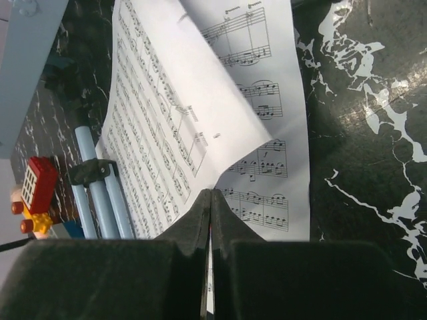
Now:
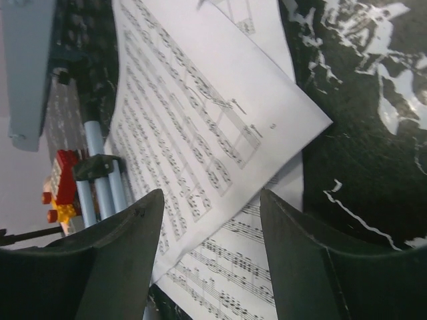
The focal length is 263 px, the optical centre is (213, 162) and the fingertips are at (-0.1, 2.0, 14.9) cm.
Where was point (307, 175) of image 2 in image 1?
[312, 167]
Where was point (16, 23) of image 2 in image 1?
[20, 31]
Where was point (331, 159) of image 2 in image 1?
[330, 153]
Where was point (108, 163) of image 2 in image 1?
[104, 167]
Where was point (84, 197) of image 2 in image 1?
[80, 201]
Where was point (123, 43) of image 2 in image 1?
[116, 50]
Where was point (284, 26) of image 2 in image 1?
[296, 51]
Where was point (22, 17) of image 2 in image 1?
[27, 25]
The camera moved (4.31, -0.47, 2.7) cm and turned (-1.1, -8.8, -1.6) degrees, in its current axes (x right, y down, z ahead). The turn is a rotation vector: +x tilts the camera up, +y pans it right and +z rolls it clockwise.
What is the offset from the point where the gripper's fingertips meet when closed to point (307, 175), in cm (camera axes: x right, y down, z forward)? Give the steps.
Match in image 1: (312, 167)
Lens distortion: small
With the camera's turn undone = (312, 167) rotated by (1.1, 8.8, 1.6) degrees = (361, 166)
Parallax in x = 361 - 307 = 54 px
Pixels from centre = 361 - 213 = 148 px
Depth = (focal length · move right - pixels from centre · move ahead) / parallax = (263 · 4.31 - 148 · 2.7) / 54 = (1133.53 - 399.6) / 54 = 733.93 / 54 = 13.6 cm
Right of the camera = (x - centre x) · depth / focal length = (307 - 213) · 13.6 / 263 = 4.9 cm
Down from the camera = (y - centre y) · depth / focal length = (175 - 162) · 13.6 / 263 = 0.7 cm
From the fingertips = (right, down, depth) - fingertips = (4.9, 0.7, 13.6) - (-0.1, 2.0, 14.9) = (5.0, -1.3, -1.3) cm
Between the fingers? no
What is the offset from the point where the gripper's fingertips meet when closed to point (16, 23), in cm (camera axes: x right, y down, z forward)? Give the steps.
Match in image 1: (20, 31)
Lens distortion: small
With the camera's turn undone = (20, 31) rotated by (1.1, 8.8, 1.6) degrees = (78, 33)
Parallax in x = 78 - 16 = 62 px
Pixels from centre = 78 - 213 = -135 px
Depth = (focal length · move right - pixels from centre · move ahead) / parallax = (263 · 4.31 - (-135) · 2.7) / 62 = (1133.53 - (-364.5)) / 62 = 1498.03 / 62 = 24.2 cm
Right of the camera ≈ -18.5 cm
Down from the camera ≈ -13.0 cm
From the fingertips = (right, down, depth) - fingertips = (-18.5, -13.0, 24.2) - (-0.1, 2.0, 14.9) = (-18.4, -15.0, 9.3) cm
Between the fingers? no
